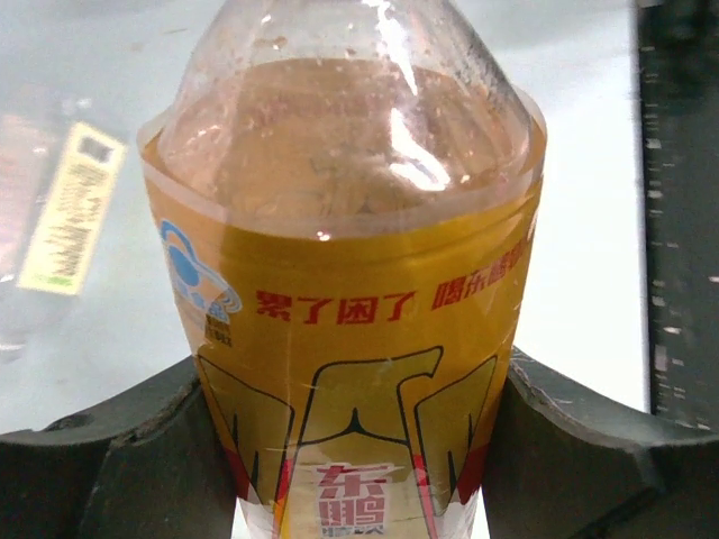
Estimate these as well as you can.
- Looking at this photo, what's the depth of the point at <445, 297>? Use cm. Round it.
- 6 centimetres.
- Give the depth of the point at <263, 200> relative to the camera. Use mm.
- Maybe 62 millimetres.
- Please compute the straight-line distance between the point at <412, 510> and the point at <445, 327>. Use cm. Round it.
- Somewhere around 5 centimetres.
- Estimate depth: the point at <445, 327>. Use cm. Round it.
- That's 7 centimetres.
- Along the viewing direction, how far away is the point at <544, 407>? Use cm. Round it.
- It's 8 centimetres away.
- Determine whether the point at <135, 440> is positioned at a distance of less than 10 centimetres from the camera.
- Yes.
